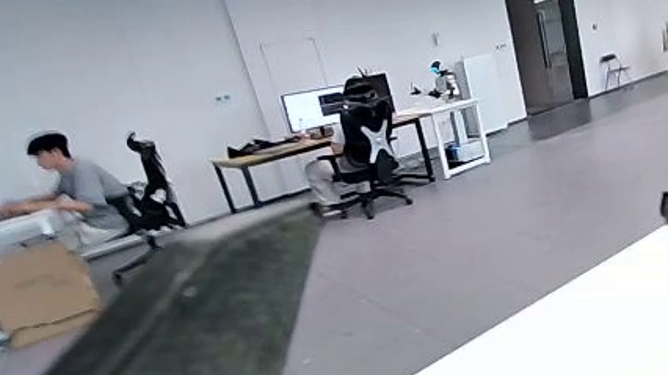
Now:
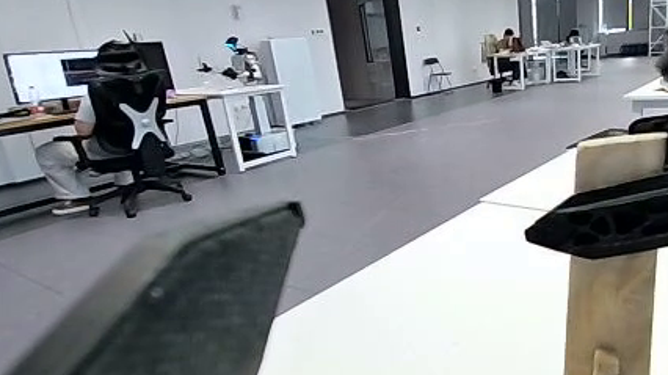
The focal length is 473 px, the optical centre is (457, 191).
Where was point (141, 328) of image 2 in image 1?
on the gripper
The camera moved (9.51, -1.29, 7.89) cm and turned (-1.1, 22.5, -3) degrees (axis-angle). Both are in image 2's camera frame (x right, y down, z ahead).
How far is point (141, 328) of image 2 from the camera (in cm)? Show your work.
Same point in image 1: it moves with the camera, so can't triangulate
Estimated depth ≈ 5.5 cm
